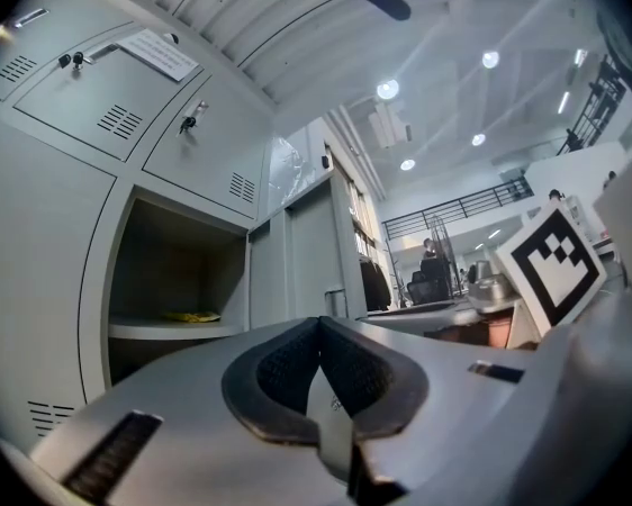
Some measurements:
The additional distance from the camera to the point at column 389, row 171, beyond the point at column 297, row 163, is 4.17 m.
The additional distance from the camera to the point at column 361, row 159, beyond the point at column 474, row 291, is 4.28 m.
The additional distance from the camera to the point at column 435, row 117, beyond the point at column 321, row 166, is 0.85 m.
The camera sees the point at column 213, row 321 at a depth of 0.45 m.
